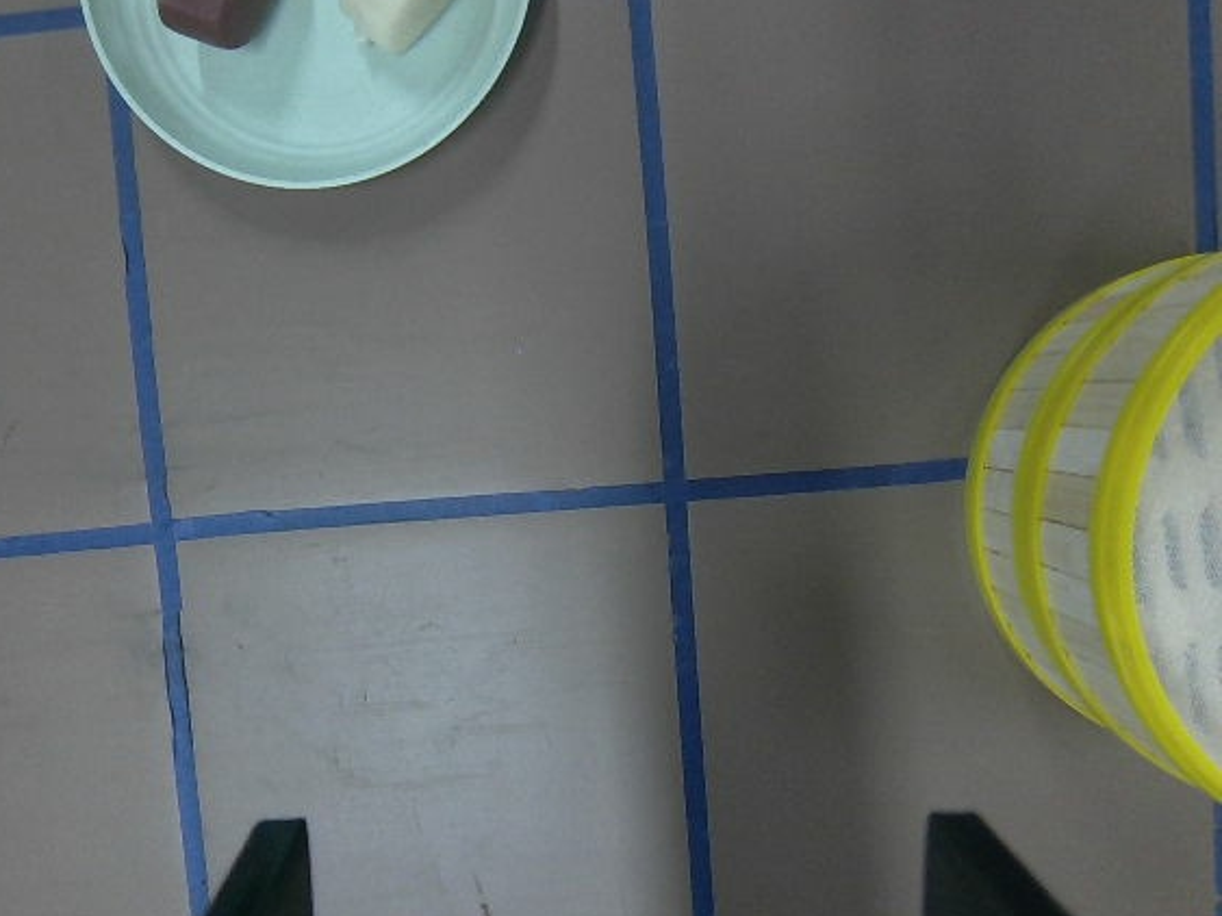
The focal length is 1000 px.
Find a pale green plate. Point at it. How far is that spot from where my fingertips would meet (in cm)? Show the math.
Where the fingertips would meet: pixel (611, 839), depth: about 16.0 cm
Pale green plate: pixel (307, 107), depth: about 45.4 cm
Ahead = object depth - fingertip depth = 45.4 - 16.0 = 29.4 cm
Right of the fingertips: about -11.6 cm
Down from the fingertips: about -22.4 cm
Straight-line distance = sqrt(ahead^2 + right^2 + down^2) = sqrt(29.4^2 + (-11.6)^2 + (-22.4)^2) = 38.7 cm
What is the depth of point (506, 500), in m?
0.464
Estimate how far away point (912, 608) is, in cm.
45.9
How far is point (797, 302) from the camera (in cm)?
45.3
